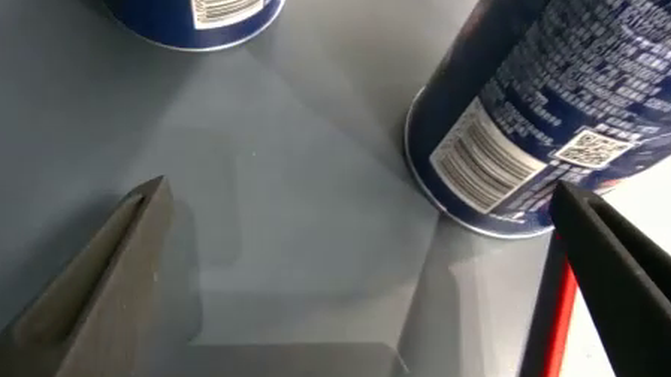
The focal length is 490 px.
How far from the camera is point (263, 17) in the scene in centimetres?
16.9

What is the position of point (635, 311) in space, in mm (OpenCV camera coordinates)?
(56, 23, 91)

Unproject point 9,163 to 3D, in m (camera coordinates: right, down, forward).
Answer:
(-0.095, -0.007, 0.141)

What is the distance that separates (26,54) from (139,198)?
88 millimetres

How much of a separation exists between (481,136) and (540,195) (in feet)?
0.078

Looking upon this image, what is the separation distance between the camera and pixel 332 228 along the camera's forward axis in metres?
0.148

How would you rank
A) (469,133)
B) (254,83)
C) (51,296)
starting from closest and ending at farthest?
(51,296), (469,133), (254,83)

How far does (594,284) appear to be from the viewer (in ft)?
0.346

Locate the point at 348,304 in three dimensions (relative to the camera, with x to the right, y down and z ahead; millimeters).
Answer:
(4, 33, 138)

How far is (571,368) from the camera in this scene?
5.78 inches

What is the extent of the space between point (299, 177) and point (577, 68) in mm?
82

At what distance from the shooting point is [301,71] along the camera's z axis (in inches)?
6.72

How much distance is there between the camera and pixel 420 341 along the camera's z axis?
136 millimetres

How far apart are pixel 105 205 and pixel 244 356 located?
59mm

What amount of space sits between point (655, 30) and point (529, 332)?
0.092 meters

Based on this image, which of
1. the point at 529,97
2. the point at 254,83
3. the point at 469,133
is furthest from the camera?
the point at 254,83

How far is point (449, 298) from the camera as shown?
14.3 cm

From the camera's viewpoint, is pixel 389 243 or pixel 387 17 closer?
pixel 389 243

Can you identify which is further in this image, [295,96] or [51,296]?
[295,96]

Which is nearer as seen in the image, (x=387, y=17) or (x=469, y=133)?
(x=469, y=133)

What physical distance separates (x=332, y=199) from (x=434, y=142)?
35mm

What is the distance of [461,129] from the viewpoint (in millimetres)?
135

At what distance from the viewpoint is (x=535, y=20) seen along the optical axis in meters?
0.104
